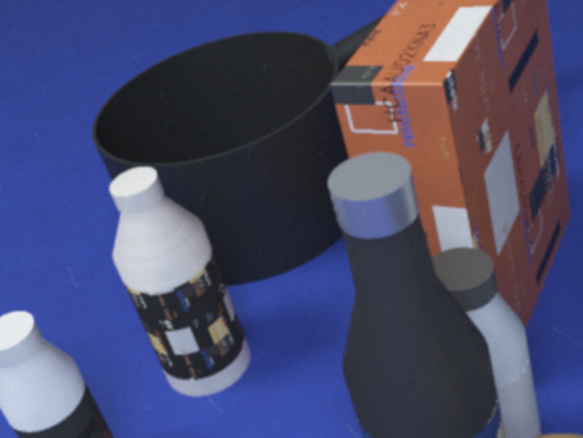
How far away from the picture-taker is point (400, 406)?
35.3 centimetres

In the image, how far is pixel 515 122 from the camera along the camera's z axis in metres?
0.510

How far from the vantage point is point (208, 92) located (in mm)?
779

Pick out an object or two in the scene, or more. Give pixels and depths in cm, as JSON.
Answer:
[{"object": "bottle", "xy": [53, 415], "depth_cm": 47.4}]

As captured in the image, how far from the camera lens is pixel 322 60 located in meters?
0.710

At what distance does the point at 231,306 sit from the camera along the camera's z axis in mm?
575

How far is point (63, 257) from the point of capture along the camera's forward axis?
0.753 metres

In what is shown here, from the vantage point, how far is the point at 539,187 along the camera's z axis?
56.4cm
